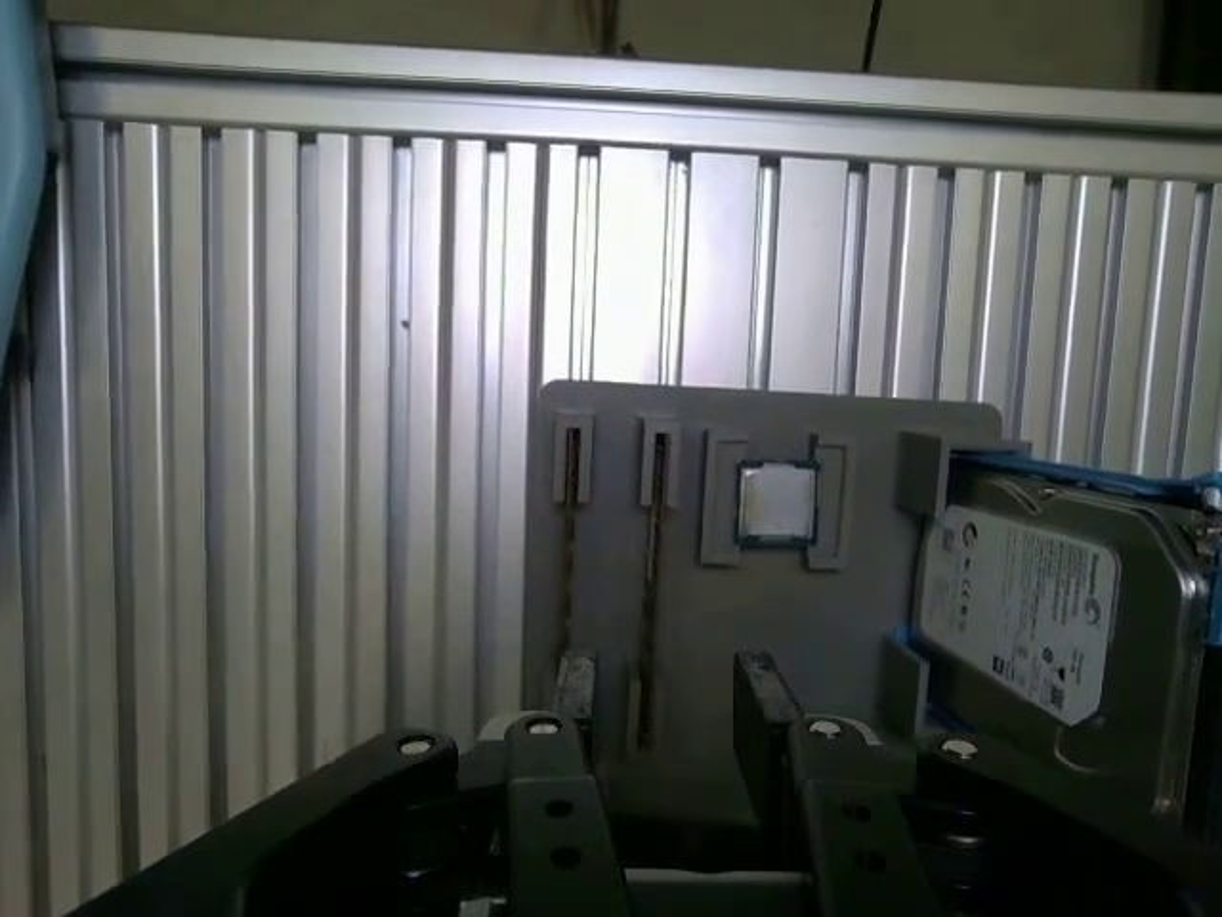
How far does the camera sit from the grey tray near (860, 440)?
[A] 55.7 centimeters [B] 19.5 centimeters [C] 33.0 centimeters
[C]
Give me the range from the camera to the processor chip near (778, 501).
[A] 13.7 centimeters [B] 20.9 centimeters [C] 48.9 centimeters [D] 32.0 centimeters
[D]
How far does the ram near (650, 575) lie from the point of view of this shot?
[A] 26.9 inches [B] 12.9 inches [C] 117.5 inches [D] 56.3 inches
[B]
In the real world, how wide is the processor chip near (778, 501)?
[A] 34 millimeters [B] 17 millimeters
[A]
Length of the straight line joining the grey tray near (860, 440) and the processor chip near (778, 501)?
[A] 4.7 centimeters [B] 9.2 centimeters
[A]
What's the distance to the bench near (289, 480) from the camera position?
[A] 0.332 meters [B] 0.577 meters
[A]
